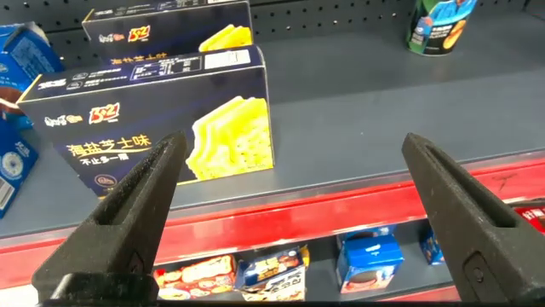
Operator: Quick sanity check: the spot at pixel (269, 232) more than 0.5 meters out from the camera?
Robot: no
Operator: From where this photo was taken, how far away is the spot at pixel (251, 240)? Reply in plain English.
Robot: I'd estimate 0.221 meters.
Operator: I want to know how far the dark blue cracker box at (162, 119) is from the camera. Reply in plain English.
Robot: It's roughly 0.192 meters from the lens.
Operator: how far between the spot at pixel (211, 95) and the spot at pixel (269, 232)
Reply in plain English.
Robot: Approximately 0.112 meters.
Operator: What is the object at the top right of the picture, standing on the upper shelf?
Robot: It is a can with a green and blue label.
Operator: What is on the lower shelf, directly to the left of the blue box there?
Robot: Some small snack packets are next to the blue box on the lower shelf.
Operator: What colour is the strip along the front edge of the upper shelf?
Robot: The strip along the front edge is red.
